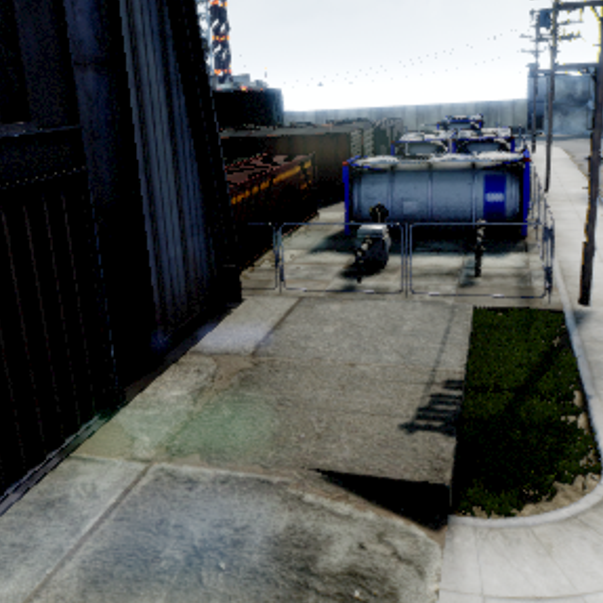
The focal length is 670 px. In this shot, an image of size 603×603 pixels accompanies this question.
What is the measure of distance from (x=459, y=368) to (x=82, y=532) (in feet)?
25.1

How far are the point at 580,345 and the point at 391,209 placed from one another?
12.2 meters

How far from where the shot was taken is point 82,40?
441 inches

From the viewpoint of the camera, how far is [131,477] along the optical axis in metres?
10.1

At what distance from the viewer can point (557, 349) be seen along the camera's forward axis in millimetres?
15466

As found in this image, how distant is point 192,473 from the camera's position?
10.1 meters

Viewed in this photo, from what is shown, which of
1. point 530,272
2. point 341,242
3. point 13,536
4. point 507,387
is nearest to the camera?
point 13,536

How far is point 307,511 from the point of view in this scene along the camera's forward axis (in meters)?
9.27

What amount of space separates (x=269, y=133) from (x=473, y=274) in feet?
64.1

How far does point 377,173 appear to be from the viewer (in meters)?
26.4

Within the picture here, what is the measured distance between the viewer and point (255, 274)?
22.7 m

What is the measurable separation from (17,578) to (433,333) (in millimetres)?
9949

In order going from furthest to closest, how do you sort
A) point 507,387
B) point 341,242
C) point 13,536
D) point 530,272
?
point 341,242 → point 530,272 → point 507,387 → point 13,536

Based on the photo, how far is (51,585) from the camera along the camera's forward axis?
7940 millimetres

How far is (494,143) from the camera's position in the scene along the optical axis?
1320 inches

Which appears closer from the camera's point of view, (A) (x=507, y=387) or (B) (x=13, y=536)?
(B) (x=13, y=536)

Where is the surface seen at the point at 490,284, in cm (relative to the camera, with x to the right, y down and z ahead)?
(556, -53, 2020)

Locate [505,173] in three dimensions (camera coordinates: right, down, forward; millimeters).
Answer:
(7477, -4773, 25080)

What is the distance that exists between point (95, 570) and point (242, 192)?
16086mm

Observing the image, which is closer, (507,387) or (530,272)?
(507,387)

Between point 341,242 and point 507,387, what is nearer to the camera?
point 507,387

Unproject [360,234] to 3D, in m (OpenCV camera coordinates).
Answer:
(1.91, -2.27, 22.42)

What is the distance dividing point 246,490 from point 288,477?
0.66 metres
